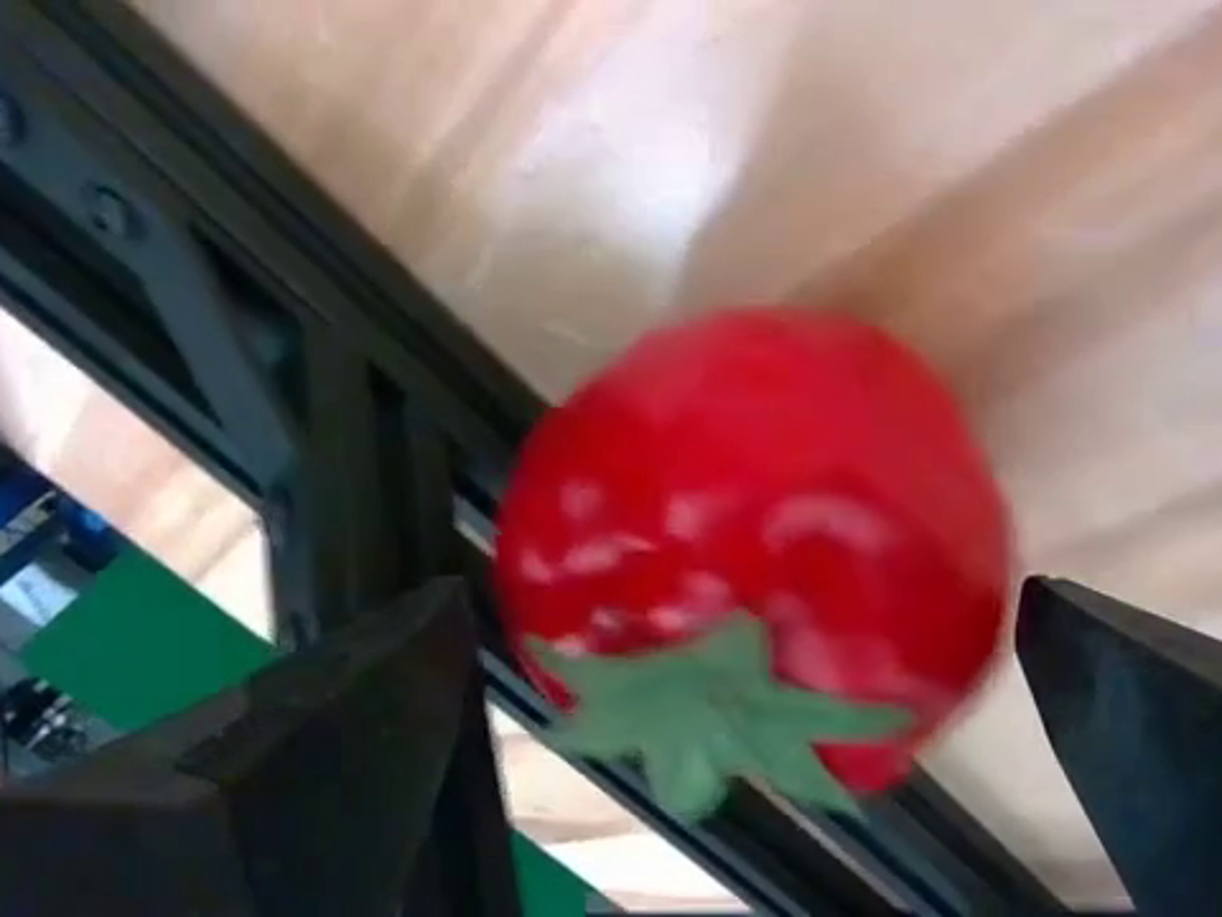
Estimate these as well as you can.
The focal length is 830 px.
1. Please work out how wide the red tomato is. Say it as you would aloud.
six centimetres
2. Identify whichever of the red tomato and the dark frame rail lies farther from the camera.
the dark frame rail
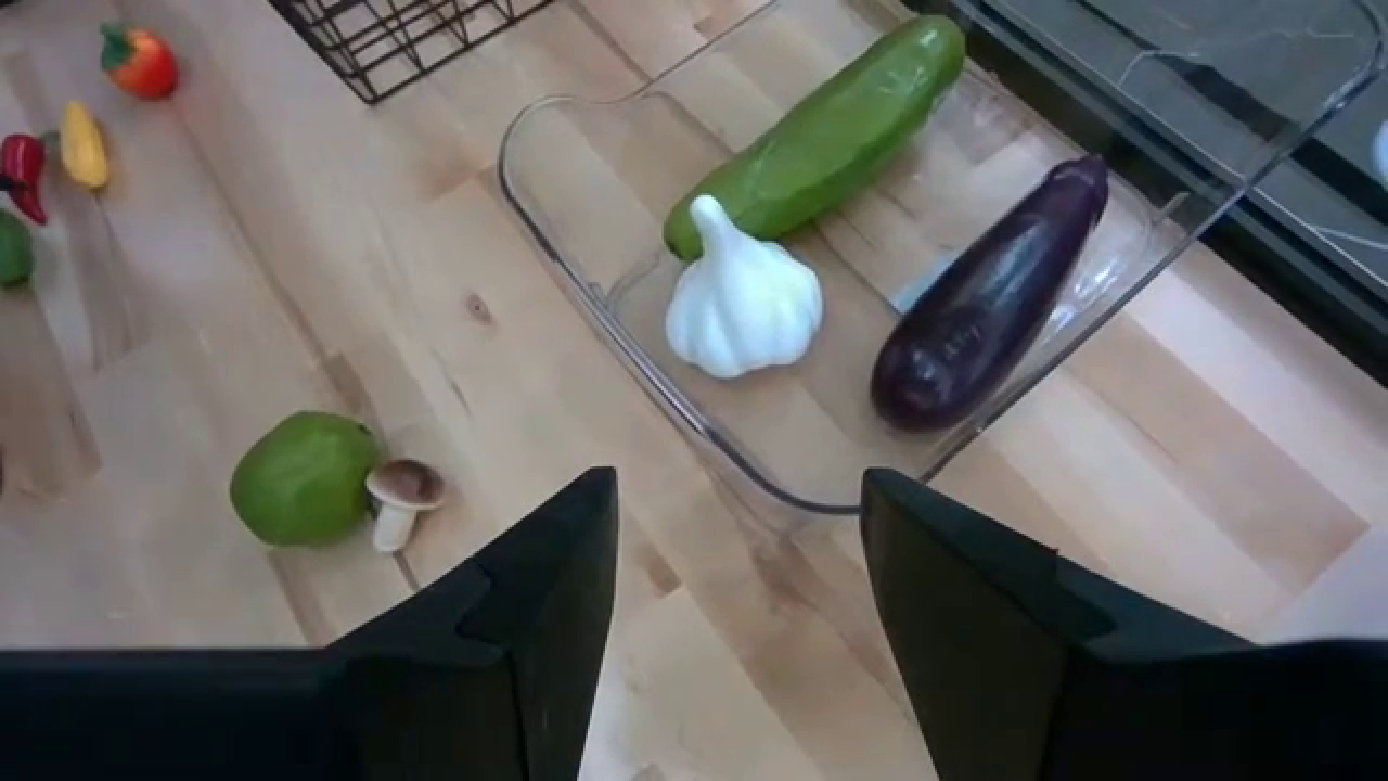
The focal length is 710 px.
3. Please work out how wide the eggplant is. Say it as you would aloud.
four centimetres
